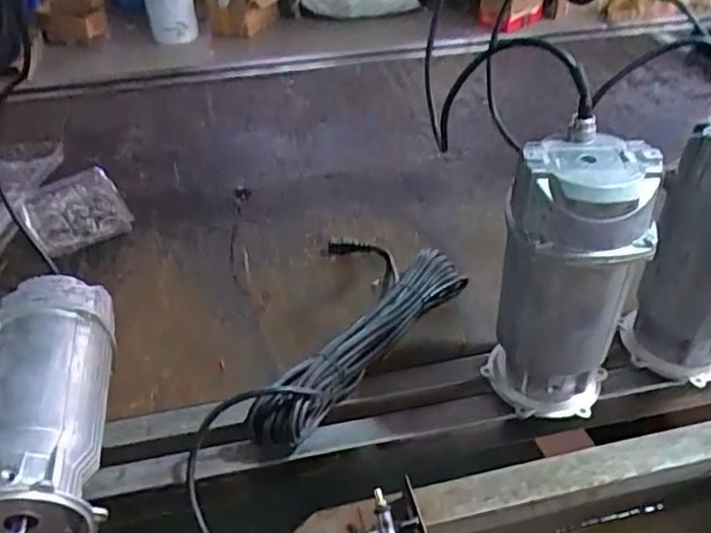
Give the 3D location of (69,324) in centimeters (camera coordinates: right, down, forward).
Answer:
(-31.4, 6.4, 69.7)

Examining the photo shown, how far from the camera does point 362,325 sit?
0.77 meters

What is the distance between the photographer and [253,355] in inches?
33.65

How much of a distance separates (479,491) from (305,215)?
0.59 m

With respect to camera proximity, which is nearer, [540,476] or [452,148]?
[540,476]

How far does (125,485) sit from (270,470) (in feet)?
0.50

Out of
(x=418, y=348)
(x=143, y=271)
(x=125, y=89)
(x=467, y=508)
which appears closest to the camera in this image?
(x=467, y=508)

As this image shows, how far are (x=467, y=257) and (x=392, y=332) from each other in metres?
0.30

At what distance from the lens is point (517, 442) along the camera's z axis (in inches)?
29.49

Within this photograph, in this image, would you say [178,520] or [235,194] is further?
[235,194]

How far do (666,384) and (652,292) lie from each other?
10.9 cm

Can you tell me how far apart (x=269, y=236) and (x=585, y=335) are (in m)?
0.63

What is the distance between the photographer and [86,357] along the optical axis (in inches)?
27.03

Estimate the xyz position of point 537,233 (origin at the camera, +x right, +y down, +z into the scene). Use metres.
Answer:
(0.163, -0.029, 0.571)

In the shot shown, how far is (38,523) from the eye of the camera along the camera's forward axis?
57.8cm

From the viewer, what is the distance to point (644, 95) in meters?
1.35

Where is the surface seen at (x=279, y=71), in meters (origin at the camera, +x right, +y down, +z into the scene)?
(-0.182, -0.467, 1.521)

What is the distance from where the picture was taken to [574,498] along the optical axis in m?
0.66

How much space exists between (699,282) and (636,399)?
6.50 inches

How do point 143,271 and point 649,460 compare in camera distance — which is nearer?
point 649,460

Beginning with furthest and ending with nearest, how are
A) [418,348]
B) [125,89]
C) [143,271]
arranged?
[125,89] > [143,271] > [418,348]

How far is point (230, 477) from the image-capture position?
2.240ft

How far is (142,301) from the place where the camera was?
1002mm
